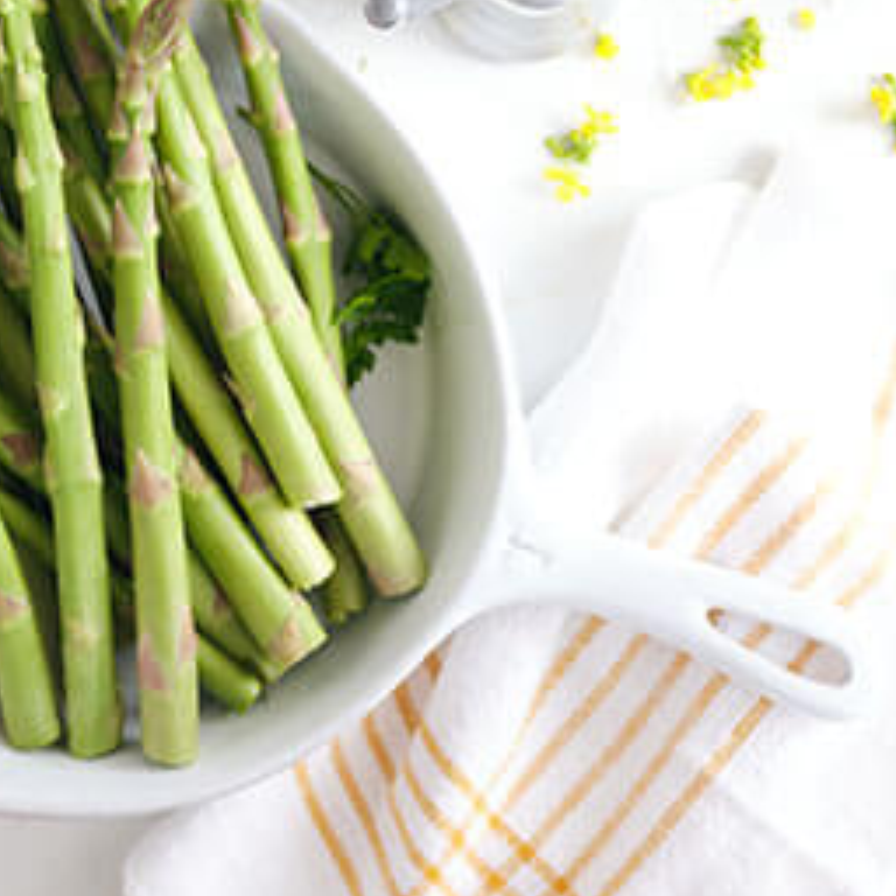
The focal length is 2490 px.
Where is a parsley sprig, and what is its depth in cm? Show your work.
Pixel: (376, 281)
Edges: (358, 194), (376, 362)
Apparent size = sqrt((376 - 358)^2 + (362 - 194)^2) = 169 px
Physical size ≈ 4.6 cm
Depth = focal length * physical size / apparent size = 2490 * 4.6 / 169 = 67.8 cm
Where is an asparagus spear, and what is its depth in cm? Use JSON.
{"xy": [54, 348], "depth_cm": 62.5}
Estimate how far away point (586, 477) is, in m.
0.683
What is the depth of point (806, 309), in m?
0.693
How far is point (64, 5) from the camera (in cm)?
66.0
